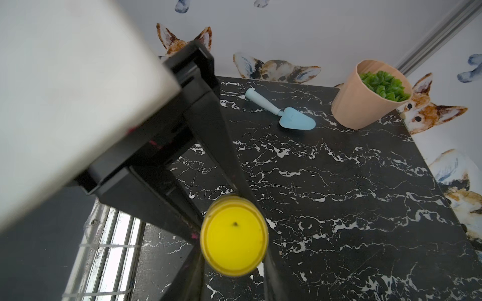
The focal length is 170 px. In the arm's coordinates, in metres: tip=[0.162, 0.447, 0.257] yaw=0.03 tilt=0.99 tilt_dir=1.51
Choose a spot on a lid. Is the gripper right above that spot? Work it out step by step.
Lid: pixel (235, 234)
Going straight down, the gripper lands at: (235, 248)
Offset right in the image ~ -0.004 m
Offset up in the image ~ 0.005 m
Image right, in the arm's axes = (cos(yaw), sin(yaw)) = (cos(0.03), sin(0.03)) = (1.000, 0.030)
Image up, in the arm's axes = (-sin(yaw), cos(yaw)) = (-0.030, 1.000)
Move = offset right * image right + offset up * image up = -0.004 * (1.000, 0.030) + 0.005 * (-0.030, 1.000) = (-0.004, 0.005) m
New position = tip + move = (0.162, 0.447) + (-0.004, 0.005) = (0.158, 0.452) m
Length of the move = sqrt((-0.004)**2 + 0.005**2) = 0.006 m
Lined up (within 0.02 m)? 0.006 < 0.02, so yes
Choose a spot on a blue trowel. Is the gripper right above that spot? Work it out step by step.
Blue trowel: pixel (287, 115)
Going straight down, the gripper lands at: (235, 248)
Offset right in the image ~ 0.168 m
Offset up in the image ~ 0.301 m
Image right, in the arm's axes = (cos(yaw), sin(yaw)) = (cos(0.03), sin(0.03)) = (1.000, 0.030)
Image up, in the arm's axes = (-sin(yaw), cos(yaw)) = (-0.030, 1.000)
Move = offset right * image right + offset up * image up = 0.168 * (1.000, 0.030) + 0.301 * (-0.030, 1.000) = (0.159, 0.306) m
New position = tip + move = (0.162, 0.447) + (0.159, 0.306) = (0.321, 0.753) m
Length of the move = sqrt(0.159**2 + 0.306**2) = 0.345 m
Lined up (within 0.02 m)? 0.345 >= 0.02, so no
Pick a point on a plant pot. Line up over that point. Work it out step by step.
Plant pot: pixel (370, 104)
Going straight down, the gripper lands at: (235, 248)
Offset right in the image ~ 0.324 m
Offset up in the image ~ 0.275 m
Image right, in the arm's axes = (cos(yaw), sin(yaw)) = (cos(0.03), sin(0.03)) = (1.000, 0.030)
Image up, in the arm's axes = (-sin(yaw), cos(yaw)) = (-0.030, 1.000)
Move = offset right * image right + offset up * image up = 0.324 * (1.000, 0.030) + 0.275 * (-0.030, 1.000) = (0.316, 0.285) m
New position = tip + move = (0.162, 0.447) + (0.316, 0.285) = (0.478, 0.732) m
Length of the move = sqrt(0.316**2 + 0.285**2) = 0.426 m
Lined up to begin with (within 0.02 m)? 0.426 >= 0.02, so no
